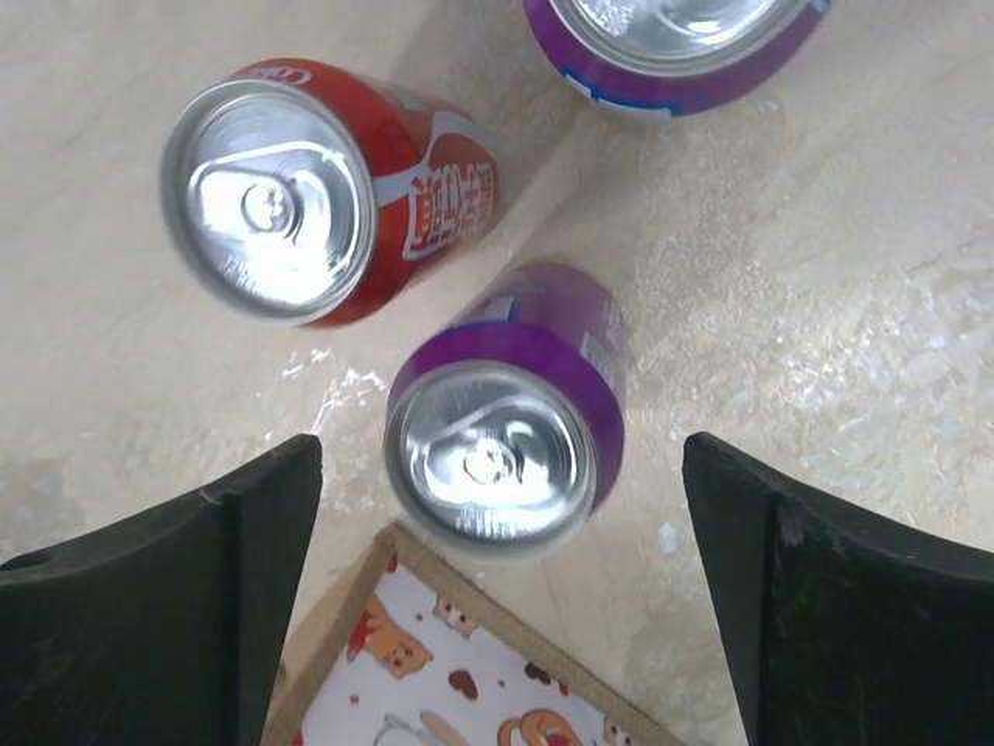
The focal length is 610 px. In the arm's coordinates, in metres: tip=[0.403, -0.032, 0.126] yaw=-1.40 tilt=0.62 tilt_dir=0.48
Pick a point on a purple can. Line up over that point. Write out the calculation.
Purple can: pixel (657, 58)
Spot straight below the gripper: (502, 445)
Offset right in the image: about 0.033 m
Offset up in the image: about 0.084 m
Image right, in the arm's axes = (cos(yaw), sin(yaw)) = (cos(-1.40), sin(-1.40)) = (0.170, -0.985)
Image up, in the arm's axes = (-sin(yaw), cos(yaw)) = (0.985, 0.170)
Move = offset right * image right + offset up * image up = 0.033 * (0.170, -0.985) + 0.084 * (0.985, 0.170) = (0.088, -0.018) m
New position = tip + move = (0.403, -0.032) + (0.088, -0.018) = (0.491, -0.050) m
Length of the move = sqrt(0.088^2 + (-0.018)^2) = 0.090 m
Lined up before the move (within 0.02 m)? 0.090 >= 0.02, so no
